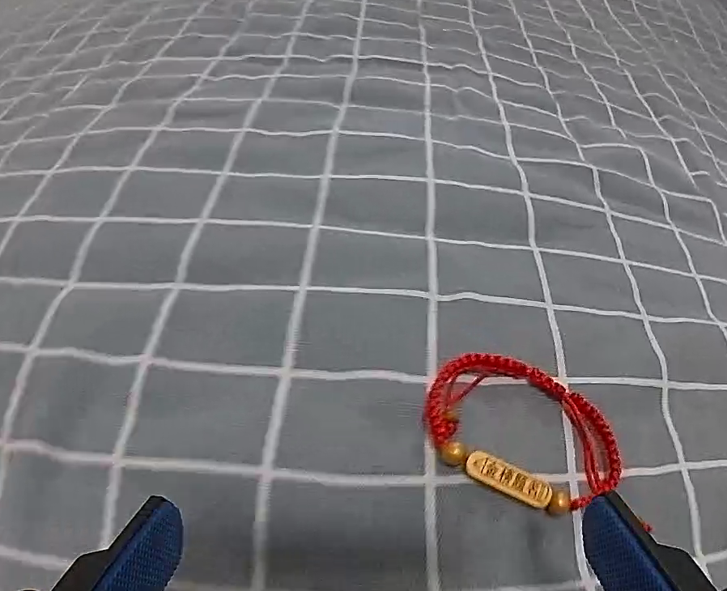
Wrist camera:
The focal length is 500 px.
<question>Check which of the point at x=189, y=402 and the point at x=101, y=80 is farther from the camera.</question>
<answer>the point at x=101, y=80</answer>
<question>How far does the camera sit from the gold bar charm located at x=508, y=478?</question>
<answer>~0.139 m</answer>
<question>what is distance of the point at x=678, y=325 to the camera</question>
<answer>~0.197 m</answer>
